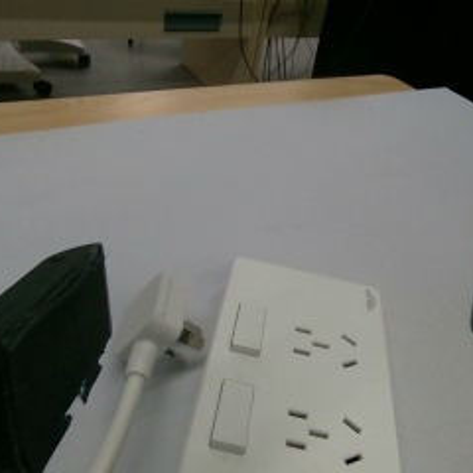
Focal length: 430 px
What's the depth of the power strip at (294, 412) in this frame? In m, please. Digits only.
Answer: 0.178
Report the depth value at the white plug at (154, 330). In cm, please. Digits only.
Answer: 18.6
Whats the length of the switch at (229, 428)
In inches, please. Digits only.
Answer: 1.1
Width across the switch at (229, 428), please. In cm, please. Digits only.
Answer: 1.3
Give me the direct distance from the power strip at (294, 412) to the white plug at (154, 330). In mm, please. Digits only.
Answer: 69
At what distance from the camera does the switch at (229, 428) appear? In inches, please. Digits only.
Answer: 6.5
